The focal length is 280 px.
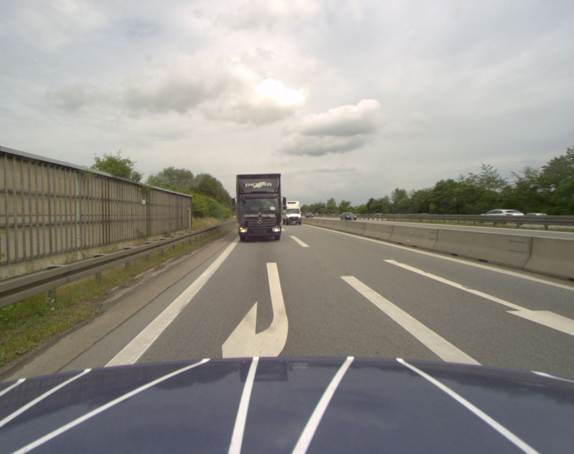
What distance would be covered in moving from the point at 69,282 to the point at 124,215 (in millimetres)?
6927

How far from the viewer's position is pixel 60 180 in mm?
6986

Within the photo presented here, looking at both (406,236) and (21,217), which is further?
(406,236)

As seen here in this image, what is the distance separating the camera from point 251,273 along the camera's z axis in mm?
7665

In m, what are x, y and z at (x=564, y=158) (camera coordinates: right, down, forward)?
(42.42, -10.79, 48.50)

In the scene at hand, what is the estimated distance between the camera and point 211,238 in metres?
17.6

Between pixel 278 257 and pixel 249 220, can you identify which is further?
pixel 249 220

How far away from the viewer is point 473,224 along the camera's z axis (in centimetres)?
2691

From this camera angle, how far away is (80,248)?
7.77m

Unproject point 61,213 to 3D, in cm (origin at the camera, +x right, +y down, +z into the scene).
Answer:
(-629, -36, 706)

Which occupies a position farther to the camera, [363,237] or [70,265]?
[363,237]

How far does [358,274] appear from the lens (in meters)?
7.61

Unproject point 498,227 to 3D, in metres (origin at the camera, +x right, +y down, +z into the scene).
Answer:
(16.12, -0.02, 23.86)

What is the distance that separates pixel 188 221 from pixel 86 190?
12575 millimetres

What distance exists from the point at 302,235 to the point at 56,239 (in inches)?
573

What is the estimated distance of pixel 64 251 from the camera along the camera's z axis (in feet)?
23.4

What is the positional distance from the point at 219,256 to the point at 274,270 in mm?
3547

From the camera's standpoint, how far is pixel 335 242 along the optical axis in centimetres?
1529

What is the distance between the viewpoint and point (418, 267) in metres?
8.58

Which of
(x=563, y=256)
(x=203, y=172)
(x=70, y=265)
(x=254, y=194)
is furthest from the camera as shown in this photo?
(x=203, y=172)

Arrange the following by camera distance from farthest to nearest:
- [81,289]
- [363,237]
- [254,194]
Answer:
[363,237] > [254,194] > [81,289]

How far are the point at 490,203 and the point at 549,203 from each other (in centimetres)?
1123

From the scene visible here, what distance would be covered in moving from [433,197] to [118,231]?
82293 millimetres
